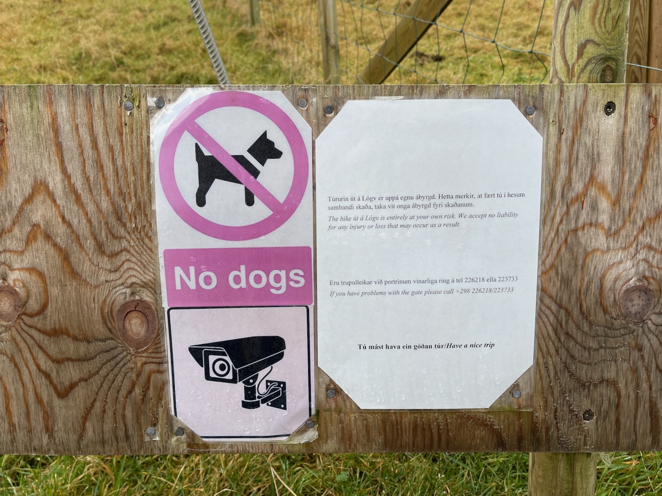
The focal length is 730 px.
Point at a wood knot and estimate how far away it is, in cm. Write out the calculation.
Position in the image: (137, 323)
Edges: (137, 300), (137, 349)
Span in the image = 349 - 300 = 49 px
Physical span ≈ 4.8 cm
Distance = focal length × physical span / span in the image = 730 × 4.8 / 49 = 71.5 cm
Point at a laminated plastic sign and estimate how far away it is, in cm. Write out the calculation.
Position in the image: (238, 261)
Edges: (227, 92), (246, 438)
Span in the image = √((246 - 227)² + (438 - 92)²) = 347 px
Physical span ≈ 33.3 cm
Distance = focal length × physical span / span in the image = 730 × 33.3 / 347 = 70.1 cm
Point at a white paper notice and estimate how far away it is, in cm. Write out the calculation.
Position in the image: (427, 251)
Edges: (419, 407), (435, 100)
Span in the image = √((435 - 419)² + (407 - 100)²) = 307 px
Physical span ≈ 29.4 cm
Distance = focal length × physical span / span in the image = 730 × 29.4 / 307 = 69.9 cm
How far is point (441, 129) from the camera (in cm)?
68.6
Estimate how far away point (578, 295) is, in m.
0.714
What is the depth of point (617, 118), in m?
0.691
